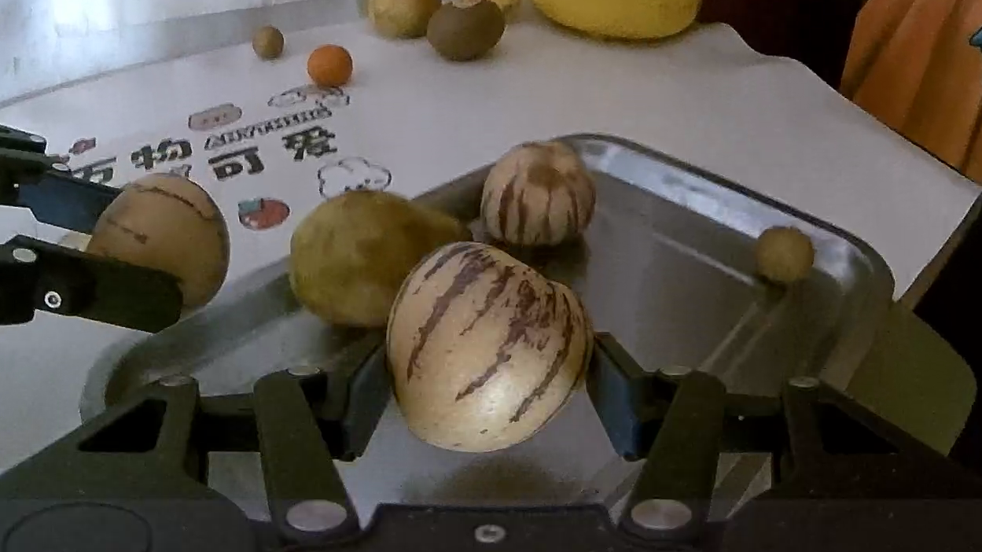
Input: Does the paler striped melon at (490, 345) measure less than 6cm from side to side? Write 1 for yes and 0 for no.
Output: 1
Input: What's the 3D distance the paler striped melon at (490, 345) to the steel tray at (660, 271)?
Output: 15.7cm
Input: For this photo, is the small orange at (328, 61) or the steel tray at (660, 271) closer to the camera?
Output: The steel tray
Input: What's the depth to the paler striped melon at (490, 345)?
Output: 12.0cm
